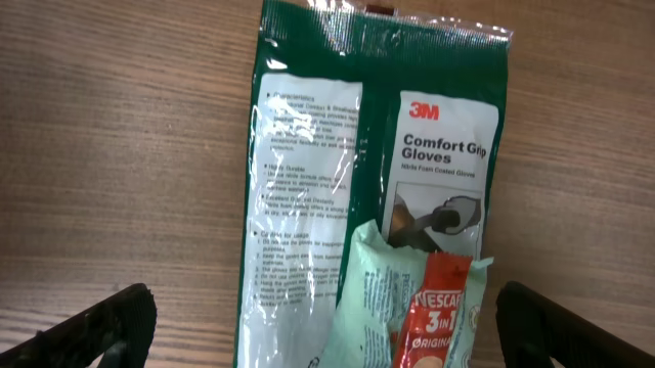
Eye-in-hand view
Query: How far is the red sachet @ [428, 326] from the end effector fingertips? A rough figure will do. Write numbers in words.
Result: Two inches
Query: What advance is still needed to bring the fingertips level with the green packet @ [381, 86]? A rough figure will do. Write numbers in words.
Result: Four inches
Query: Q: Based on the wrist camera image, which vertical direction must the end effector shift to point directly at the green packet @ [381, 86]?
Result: Up
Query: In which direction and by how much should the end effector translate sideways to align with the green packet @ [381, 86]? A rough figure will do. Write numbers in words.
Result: Right one inch
